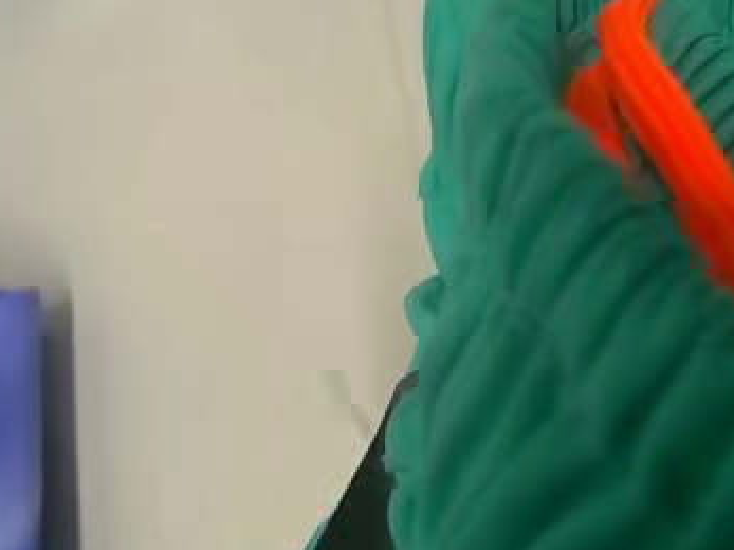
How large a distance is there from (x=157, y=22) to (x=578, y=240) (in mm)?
363

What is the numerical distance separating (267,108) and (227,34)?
0.046 meters

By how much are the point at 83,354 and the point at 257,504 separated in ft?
0.443

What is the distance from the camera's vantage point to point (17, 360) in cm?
37.4

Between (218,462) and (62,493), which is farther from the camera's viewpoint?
(62,493)

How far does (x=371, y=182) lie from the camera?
298 mm

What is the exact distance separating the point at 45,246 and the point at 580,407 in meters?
0.415

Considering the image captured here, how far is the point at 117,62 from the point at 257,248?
14.4 centimetres

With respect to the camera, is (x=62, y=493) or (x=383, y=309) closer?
(x=383, y=309)

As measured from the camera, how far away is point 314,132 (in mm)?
319

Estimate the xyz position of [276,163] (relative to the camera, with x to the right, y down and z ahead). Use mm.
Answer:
(-35, -43, 331)

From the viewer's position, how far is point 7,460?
1.182 feet

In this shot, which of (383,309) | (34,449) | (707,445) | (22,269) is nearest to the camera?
(707,445)

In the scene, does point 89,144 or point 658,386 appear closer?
point 658,386

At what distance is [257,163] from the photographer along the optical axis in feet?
1.111

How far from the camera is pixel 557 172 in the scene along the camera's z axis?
7.0cm

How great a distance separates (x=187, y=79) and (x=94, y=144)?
0.241ft

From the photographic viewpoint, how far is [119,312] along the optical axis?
0.388 meters

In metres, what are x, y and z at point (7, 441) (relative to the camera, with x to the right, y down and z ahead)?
(-0.154, 0.072, 0.362)

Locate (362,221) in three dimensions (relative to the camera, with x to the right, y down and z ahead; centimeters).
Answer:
(-0.1, -1.9, 29.8)

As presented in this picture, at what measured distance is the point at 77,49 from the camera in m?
0.437

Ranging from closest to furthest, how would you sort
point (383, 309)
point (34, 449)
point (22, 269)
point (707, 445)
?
1. point (707, 445)
2. point (383, 309)
3. point (34, 449)
4. point (22, 269)

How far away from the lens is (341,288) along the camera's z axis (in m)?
0.302
